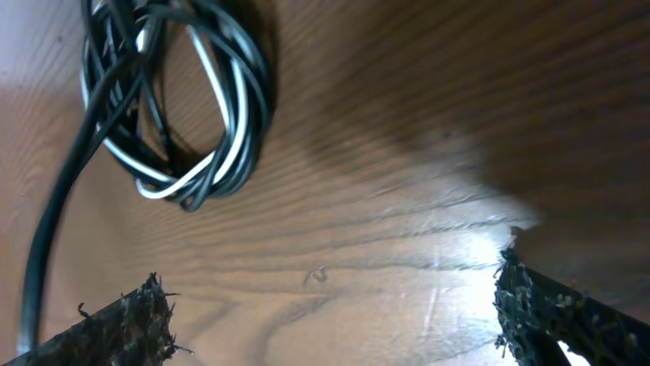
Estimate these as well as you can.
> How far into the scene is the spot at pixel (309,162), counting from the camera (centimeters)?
It's roughly 13.7 cm from the lens.
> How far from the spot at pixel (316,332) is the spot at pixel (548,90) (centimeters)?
Somewhere around 13.9 cm.
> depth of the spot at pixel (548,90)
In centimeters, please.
Its depth is about 8.4 cm.
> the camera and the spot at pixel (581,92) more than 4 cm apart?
Yes.
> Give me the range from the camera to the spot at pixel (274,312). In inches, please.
7.0 in.
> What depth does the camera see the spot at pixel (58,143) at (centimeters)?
Around 32.7 cm.
